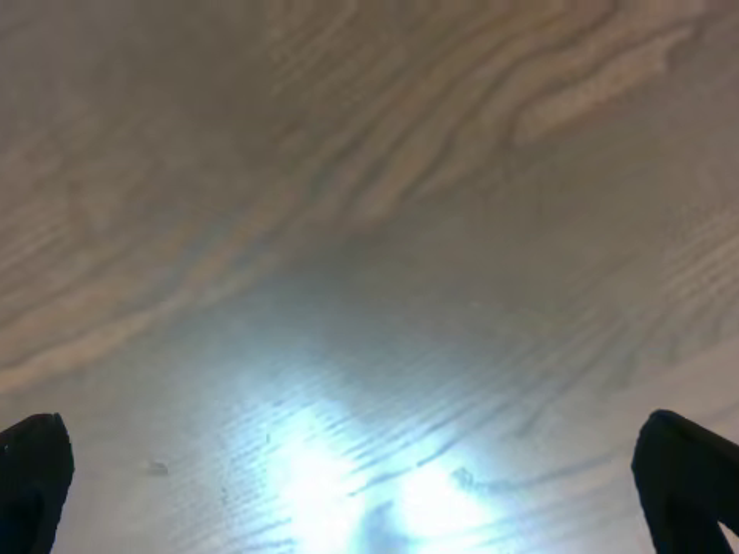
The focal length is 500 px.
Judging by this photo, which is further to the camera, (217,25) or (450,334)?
(450,334)

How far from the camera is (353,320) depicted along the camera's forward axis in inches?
12.65

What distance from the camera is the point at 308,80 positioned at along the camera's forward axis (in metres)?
0.293

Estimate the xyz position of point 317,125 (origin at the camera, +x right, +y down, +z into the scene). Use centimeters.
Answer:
(-3.1, -9.1, 29.8)

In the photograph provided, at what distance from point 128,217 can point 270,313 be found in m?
0.105

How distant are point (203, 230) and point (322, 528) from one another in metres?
0.221

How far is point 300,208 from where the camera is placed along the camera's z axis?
1.005 ft

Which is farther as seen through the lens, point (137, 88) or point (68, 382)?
point (68, 382)

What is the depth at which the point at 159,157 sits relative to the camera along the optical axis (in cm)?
29.7

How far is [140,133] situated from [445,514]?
12.65 inches

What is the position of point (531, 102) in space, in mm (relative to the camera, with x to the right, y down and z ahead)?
(97, -105, 300)

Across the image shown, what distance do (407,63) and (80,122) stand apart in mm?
197

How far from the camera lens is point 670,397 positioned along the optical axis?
341mm

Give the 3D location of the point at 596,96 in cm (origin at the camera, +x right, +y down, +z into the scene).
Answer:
(13.7, -10.9, 30.1)

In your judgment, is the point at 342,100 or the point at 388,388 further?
the point at 388,388

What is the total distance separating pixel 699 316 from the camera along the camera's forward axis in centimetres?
33.1

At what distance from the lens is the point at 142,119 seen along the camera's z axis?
0.293 metres

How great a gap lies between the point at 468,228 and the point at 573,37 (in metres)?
0.127

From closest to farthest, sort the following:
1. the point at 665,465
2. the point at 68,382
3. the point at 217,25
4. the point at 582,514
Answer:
the point at 665,465 < the point at 217,25 < the point at 68,382 < the point at 582,514

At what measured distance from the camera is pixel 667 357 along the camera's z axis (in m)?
0.335

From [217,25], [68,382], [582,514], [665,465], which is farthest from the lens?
[582,514]

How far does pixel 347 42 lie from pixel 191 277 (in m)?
0.171

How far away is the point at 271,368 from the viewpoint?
32.5 cm
